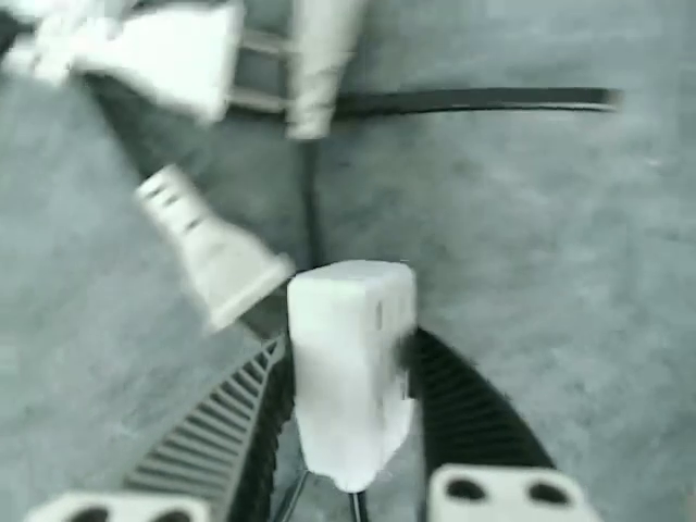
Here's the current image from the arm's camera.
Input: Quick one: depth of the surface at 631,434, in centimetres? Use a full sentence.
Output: The z-distance from the camera to the surface at 631,434 is 14.5 cm.
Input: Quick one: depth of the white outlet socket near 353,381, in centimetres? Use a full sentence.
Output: The z-distance from the camera to the white outlet socket near 353,381 is 11.0 cm.
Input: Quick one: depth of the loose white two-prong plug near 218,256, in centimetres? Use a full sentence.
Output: The z-distance from the camera to the loose white two-prong plug near 218,256 is 12.8 cm.
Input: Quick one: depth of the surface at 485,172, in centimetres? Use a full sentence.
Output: The z-distance from the camera to the surface at 485,172 is 12.9 cm.
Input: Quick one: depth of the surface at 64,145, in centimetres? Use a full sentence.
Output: The z-distance from the camera to the surface at 64,145 is 12.0 cm.
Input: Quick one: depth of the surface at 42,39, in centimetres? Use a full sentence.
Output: The z-distance from the camera to the surface at 42,39 is 11.6 cm.
